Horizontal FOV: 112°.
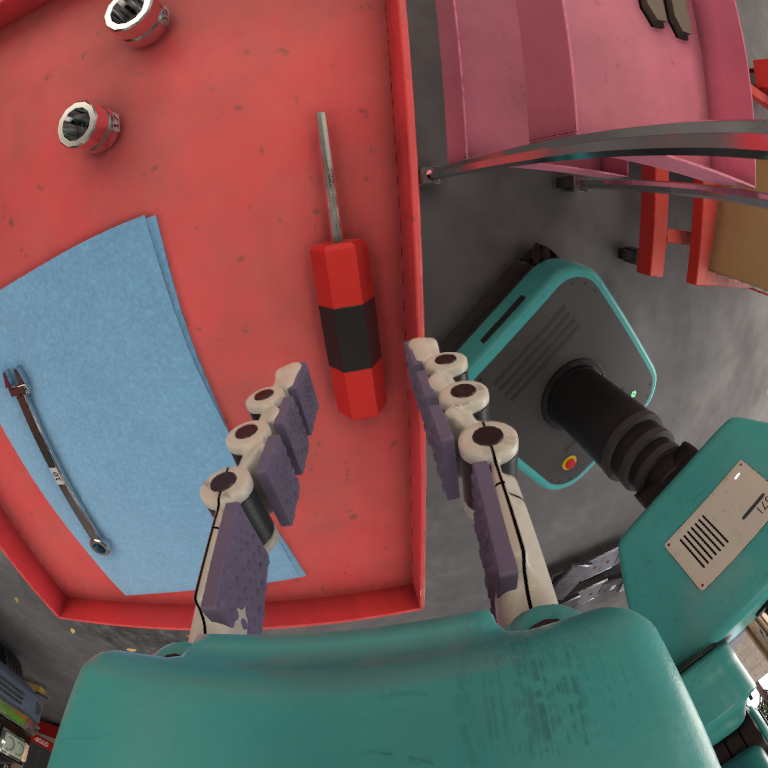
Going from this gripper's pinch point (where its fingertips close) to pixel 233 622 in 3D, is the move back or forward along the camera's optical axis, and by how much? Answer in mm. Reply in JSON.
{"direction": "back", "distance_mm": 84}

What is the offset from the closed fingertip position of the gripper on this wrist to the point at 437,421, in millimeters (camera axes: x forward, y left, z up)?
(-45, -23, -5)

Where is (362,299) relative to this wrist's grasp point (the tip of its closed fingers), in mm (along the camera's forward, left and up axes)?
(47, 2, 47)

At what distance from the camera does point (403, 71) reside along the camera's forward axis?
146mm

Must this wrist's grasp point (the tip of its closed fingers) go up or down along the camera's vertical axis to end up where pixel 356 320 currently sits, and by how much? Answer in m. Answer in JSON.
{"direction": "up", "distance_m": 0.037}

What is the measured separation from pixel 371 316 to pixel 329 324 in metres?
0.023

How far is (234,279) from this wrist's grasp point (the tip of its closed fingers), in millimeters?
112

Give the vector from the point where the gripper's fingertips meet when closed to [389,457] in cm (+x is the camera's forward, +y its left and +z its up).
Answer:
(12.3, -1.3, -4.7)

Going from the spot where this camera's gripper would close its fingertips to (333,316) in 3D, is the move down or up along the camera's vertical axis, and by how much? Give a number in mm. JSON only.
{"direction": "up", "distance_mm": 39}

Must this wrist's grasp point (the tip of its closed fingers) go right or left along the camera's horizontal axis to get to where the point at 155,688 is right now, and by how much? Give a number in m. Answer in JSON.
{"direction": "left", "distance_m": 0.020}

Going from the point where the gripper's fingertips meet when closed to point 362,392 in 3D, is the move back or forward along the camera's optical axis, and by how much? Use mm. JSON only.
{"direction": "forward", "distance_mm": 69}

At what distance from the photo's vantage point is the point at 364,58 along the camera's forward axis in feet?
0.530

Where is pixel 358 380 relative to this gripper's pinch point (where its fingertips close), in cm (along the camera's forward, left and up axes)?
(6.6, 0.5, 0.7)

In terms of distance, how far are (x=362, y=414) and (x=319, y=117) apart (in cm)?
16.2

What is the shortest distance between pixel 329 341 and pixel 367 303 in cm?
3.0

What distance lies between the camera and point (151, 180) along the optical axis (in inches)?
6.72

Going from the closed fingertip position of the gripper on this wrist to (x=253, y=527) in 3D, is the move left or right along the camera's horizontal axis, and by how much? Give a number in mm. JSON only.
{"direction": "left", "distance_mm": 25}

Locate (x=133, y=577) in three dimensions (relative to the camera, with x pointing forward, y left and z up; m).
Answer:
(0.288, 0.236, -0.182)

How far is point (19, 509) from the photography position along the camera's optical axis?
0.241m

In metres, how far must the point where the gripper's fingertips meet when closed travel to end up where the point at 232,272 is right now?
0.114
